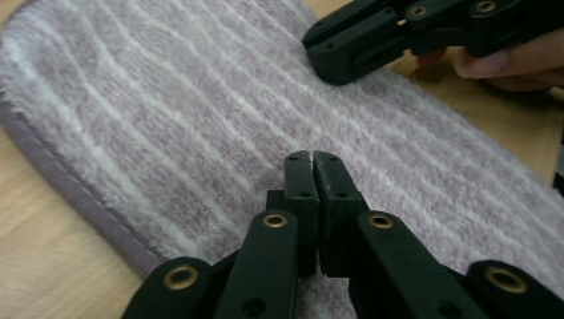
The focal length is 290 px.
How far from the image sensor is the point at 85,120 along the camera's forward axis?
103mm

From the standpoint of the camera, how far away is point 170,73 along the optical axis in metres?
0.124

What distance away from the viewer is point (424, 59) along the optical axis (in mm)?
160

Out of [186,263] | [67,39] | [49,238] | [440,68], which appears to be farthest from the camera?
[440,68]

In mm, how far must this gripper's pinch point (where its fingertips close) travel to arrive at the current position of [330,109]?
44

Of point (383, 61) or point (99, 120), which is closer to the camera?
point (99, 120)

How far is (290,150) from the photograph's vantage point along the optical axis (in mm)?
116

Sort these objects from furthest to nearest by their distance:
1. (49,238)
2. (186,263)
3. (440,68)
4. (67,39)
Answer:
1. (440,68)
2. (67,39)
3. (49,238)
4. (186,263)

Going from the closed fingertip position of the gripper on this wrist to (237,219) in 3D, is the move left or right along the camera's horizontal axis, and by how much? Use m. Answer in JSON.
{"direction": "left", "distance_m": 0.025}

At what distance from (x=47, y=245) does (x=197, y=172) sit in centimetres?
5.6

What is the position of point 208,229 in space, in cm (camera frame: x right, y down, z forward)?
(-2.4, 2.3, 9.5)

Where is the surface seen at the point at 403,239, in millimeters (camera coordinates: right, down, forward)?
(26, 17, 62)

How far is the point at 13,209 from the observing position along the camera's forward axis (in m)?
0.101

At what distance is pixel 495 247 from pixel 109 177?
0.452 ft

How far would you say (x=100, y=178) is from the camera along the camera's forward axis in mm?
94

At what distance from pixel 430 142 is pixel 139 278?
0.128 metres

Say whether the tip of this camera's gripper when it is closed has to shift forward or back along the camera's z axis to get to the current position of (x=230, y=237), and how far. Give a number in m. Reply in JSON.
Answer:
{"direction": "back", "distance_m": 0.019}

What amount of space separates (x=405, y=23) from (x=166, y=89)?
10.5cm

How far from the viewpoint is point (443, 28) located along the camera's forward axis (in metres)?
0.115

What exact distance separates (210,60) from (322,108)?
5.7cm

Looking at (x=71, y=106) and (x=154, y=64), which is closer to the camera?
(x=71, y=106)

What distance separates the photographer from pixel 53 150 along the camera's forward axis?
96mm

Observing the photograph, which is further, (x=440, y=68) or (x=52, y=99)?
(x=440, y=68)

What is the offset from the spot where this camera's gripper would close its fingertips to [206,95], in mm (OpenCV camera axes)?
(-42, -35, 9)

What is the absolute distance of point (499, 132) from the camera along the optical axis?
16.7 cm

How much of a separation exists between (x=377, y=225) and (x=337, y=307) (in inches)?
1.50

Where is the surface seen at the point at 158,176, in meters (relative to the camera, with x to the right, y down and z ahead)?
(-0.042, 0.006, 0.099)
